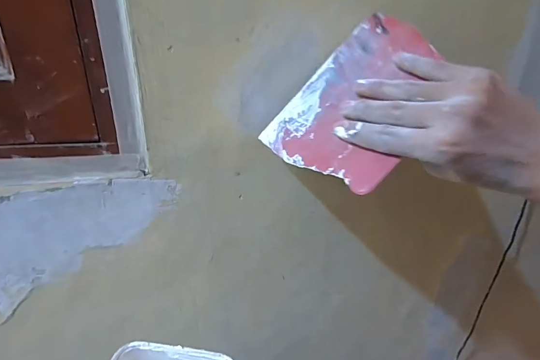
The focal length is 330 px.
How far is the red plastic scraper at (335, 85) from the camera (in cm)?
30.3
